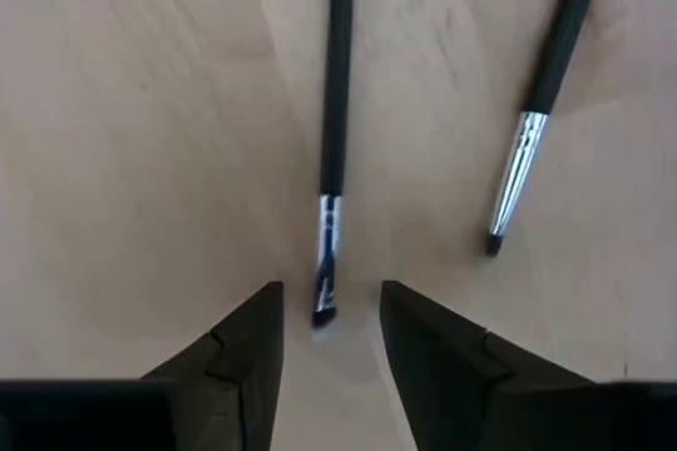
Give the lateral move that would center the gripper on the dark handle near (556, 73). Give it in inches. 2.1 to the right
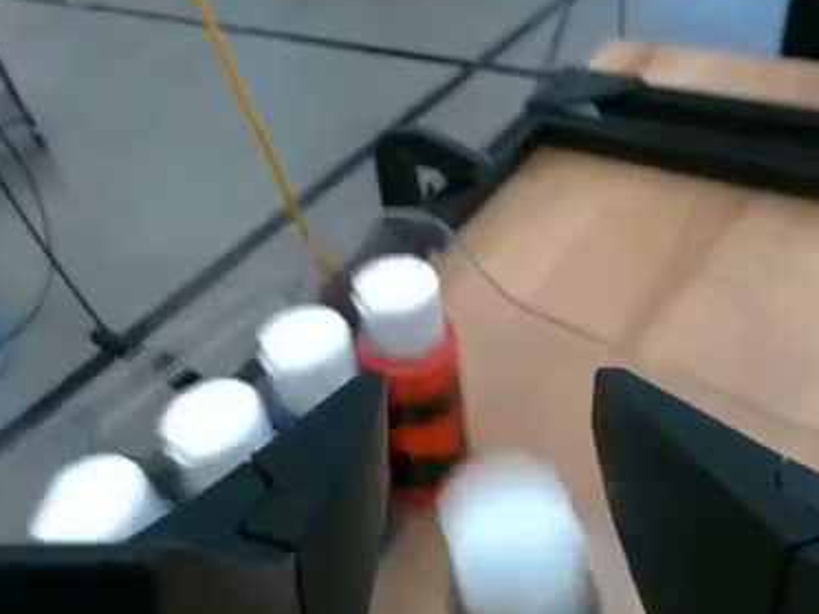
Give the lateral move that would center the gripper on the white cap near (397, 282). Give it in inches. 0.7 to the left
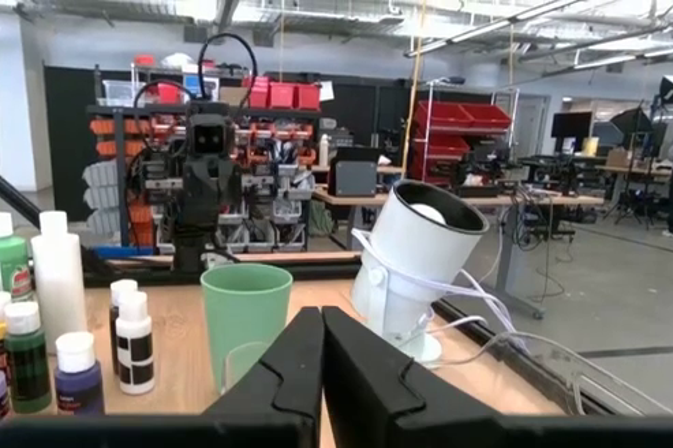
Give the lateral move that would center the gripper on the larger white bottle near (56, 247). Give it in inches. 9.8 to the left
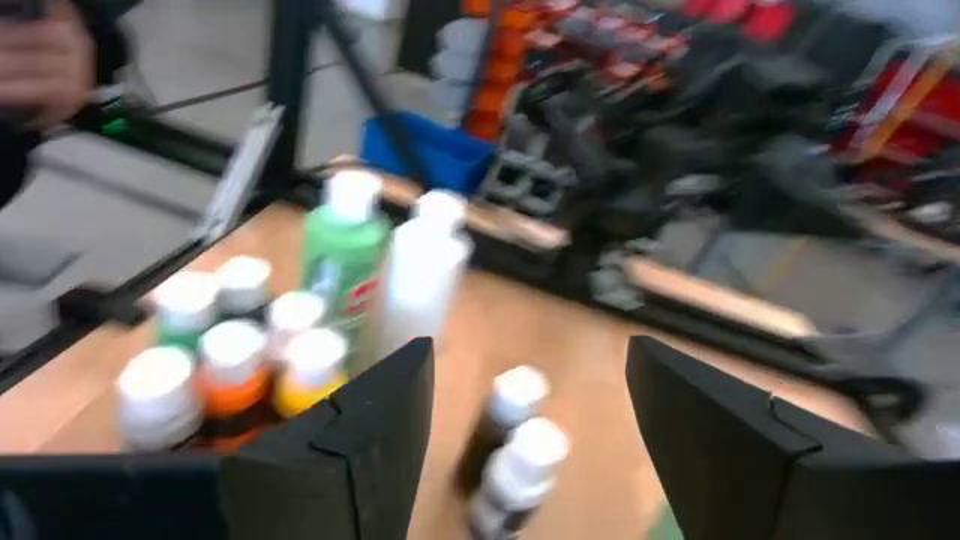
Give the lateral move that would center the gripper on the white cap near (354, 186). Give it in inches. 3.4 to the left
